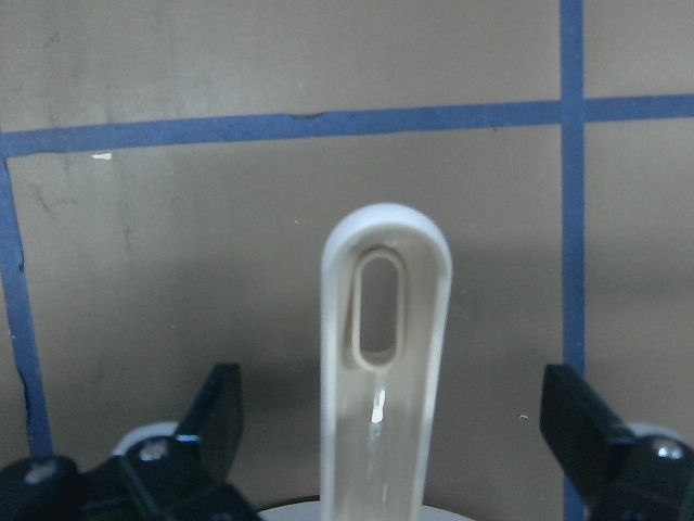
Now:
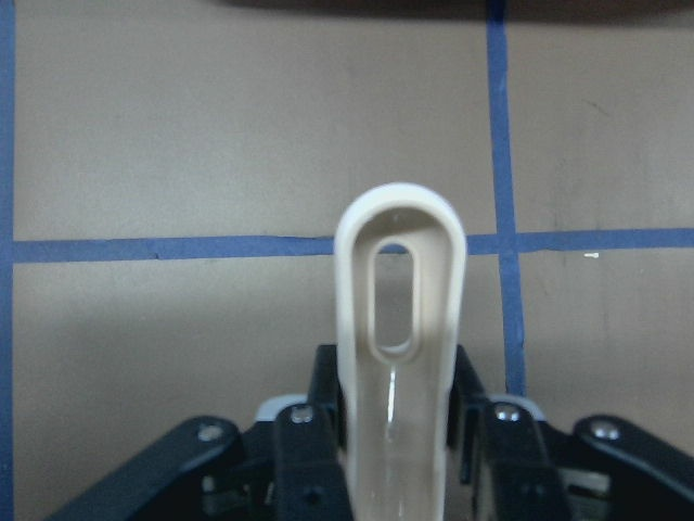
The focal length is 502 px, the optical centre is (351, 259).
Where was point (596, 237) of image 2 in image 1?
[108, 133]
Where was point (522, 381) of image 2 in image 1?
[24, 311]
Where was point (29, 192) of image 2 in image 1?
out of view
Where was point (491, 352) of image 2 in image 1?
out of view
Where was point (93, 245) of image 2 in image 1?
out of view
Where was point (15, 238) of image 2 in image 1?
out of view
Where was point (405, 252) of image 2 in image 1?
out of view
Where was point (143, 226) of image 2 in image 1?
out of view
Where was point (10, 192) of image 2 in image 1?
out of view
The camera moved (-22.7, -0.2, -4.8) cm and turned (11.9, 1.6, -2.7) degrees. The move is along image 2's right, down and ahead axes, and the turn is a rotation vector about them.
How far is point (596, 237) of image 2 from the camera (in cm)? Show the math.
Same point in image 1: (108, 133)
Lens distortion: small
With the camera's turn undone = (108, 133) rotated by (-11.9, -1.6, 2.7) degrees = (102, 228)
Disparity in x = 102 - 596 = -494 px
Pixels from centre = 102 - 351 = -249 px
Depth = (focal length * move right - pixels from centre * move ahead) / disparity = (502 * (-22.7) - (-249) * (-4.8)) / (-494) = (-11395.4 - 1195.2) / (-494) = -12590.6 / (-494) = 25.5 cm
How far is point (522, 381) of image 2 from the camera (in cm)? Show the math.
Same point in image 1: (24, 311)
Lens distortion: small
With the camera's turn undone = (24, 311) rotated by (-11.9, -1.6, 2.7) degrees = (-15, 405)
Disparity in x = -15 - 522 = -537 px
Pixels from centre = -15 - 351 = -366 px
Depth = (focal length * move right - pixels from centre * move ahead) / disparity = (502 * (-22.7) - (-366) * (-4.8)) / (-537) = (-11395.4 - 1756.8) / (-537) = -13152.2 / (-537) = 24.5 cm
